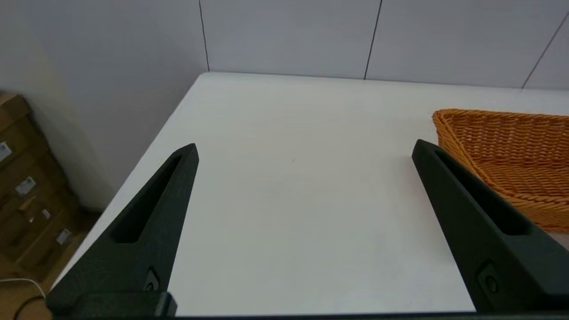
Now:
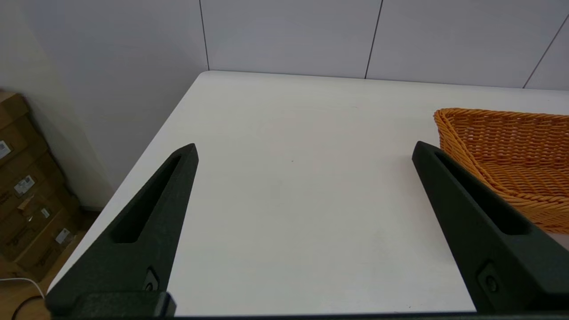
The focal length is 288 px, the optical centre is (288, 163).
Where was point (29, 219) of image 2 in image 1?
[30, 220]
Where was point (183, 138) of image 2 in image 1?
[183, 138]
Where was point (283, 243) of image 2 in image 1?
[283, 244]
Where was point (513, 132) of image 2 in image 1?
[511, 133]
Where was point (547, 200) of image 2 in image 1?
[544, 200]
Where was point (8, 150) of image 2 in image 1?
[9, 151]
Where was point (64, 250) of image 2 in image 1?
[65, 250]
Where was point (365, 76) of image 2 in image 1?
[365, 77]
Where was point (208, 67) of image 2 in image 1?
[208, 68]
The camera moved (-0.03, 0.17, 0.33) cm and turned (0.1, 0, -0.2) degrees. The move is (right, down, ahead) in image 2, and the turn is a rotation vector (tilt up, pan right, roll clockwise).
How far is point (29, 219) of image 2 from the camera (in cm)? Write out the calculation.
Match in image 1: (30, 220)
Lens distortion: small
Without the rotation = (30, 220) rotated by (-0.1, 0, 0.2) degrees = (30, 220)
Disparity in x = 30 - 29 = 1 px, too small to triangulate
Depth ≈ 93.5 cm
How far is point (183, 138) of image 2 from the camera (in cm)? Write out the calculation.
Match in image 1: (183, 138)
Lens distortion: small
Without the rotation = (183, 138) rotated by (-0.1, 0, 0.2) degrees = (183, 138)
Disparity in x = 183 - 183 = 0 px, too small to triangulate
Depth ≈ 47.4 cm
